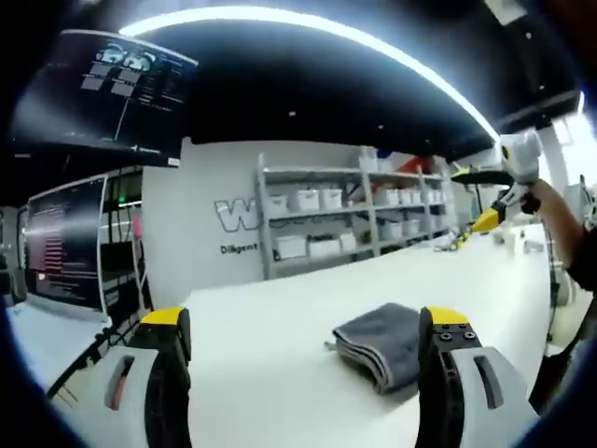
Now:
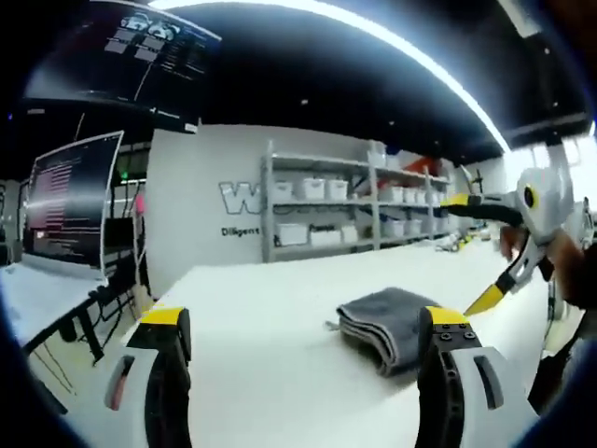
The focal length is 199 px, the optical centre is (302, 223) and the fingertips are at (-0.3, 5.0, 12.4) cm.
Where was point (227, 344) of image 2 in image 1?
[228, 370]
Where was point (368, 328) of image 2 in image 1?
[362, 351]
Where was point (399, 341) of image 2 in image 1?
[392, 363]
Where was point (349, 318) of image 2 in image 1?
[344, 340]
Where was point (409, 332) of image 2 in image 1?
[403, 352]
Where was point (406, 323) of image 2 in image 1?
[400, 343]
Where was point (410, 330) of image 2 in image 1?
[405, 349]
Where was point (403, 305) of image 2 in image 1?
[398, 322]
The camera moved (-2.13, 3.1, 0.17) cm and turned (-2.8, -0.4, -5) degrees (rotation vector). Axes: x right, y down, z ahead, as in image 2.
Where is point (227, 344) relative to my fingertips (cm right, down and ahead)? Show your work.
Same point in image 1: (228, 370)
Lens distortion: too large to triangulate
Depth ≈ 28.5 cm
Right of the camera ≈ -13.2 cm
Down from the camera ≈ 21.4 cm
From the fingertips = (right, down, depth) - fingertips = (-13.2, 21.4, 28.5) - (-0.3, 5.0, 12.4) = (-12.9, 16.4, 16.1) cm
If I closed now, would that point be between the fingertips? no
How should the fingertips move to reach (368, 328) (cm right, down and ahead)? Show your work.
Same point in image 1: (362, 351)
Lens distortion: large, but it has little effect on this depth
With the camera's turn undone = (362, 351) rotated by (2.8, 0.4, 5) degrees = (351, 342)
Shift in x = 351 - 368 = -17 px
Pixels from centre = 351 - 302 = 49 px
Depth = (focal length × move right - pixels from centre × move ahead) / shift = (199 × (-2.13) - 49 × 0.17) / (-17) = (-423.87 - 8.33) / (-17) = -432.2 / (-17) = 25.4 cm
Right of the camera ≈ 9.9 cm
Down from the camera ≈ 15.5 cm
From the fingertips = (right, down, depth) - fingertips = (9.9, 15.5, 25.4) - (-0.3, 5.0, 12.4) = (10.2, 10.5, 13.0) cm
If I closed now, would that point be between the fingertips? no
